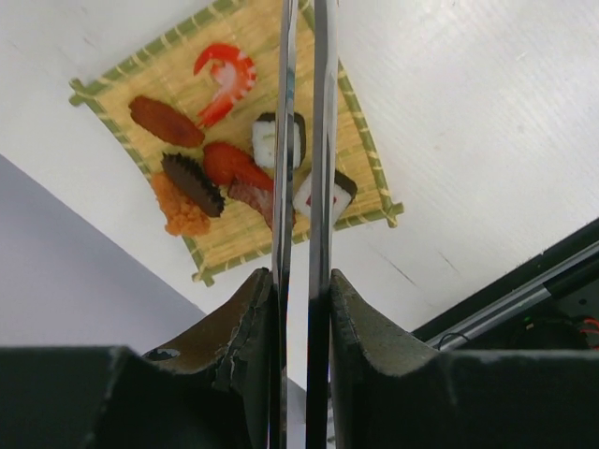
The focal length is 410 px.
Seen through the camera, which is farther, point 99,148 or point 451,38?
point 99,148

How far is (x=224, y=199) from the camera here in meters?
0.359

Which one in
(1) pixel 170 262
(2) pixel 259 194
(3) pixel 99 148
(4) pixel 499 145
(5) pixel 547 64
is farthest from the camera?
(1) pixel 170 262

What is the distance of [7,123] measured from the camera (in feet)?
1.327

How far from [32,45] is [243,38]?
0.658 feet

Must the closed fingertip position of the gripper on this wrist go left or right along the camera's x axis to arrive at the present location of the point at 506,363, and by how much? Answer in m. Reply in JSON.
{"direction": "right", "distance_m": 0.016}

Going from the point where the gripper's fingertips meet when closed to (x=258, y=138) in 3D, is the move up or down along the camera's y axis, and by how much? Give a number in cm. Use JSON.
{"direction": "up", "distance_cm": 8.9}

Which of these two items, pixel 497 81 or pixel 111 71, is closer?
pixel 497 81

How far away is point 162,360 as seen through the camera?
0.066 m

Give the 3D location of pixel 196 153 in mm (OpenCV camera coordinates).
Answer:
(-94, -64, 371)

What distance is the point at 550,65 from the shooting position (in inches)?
11.39

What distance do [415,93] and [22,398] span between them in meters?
0.329

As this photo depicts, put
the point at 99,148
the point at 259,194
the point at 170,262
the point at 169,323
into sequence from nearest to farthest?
the point at 259,194, the point at 99,148, the point at 170,262, the point at 169,323

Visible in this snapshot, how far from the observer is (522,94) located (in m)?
0.302

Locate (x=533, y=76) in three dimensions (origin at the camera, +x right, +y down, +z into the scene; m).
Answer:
(0.173, -0.109, 0.295)

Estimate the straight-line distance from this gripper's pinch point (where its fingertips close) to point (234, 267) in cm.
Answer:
29.2

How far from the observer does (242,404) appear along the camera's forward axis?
0.076 metres

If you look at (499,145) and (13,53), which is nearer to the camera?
(499,145)

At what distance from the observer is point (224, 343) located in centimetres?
7.9

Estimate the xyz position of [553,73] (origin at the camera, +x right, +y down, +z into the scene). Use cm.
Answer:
(18.5, -11.0, 29.1)

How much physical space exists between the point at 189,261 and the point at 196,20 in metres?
0.239

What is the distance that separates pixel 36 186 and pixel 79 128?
10.3 cm

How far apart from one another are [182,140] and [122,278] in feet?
0.666

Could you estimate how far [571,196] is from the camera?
331mm

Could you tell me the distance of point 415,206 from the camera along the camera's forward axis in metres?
0.362

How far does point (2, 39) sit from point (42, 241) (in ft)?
0.642

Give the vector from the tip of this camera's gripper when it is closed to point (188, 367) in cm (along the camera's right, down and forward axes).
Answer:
(-1.7, 0.2, -8.8)
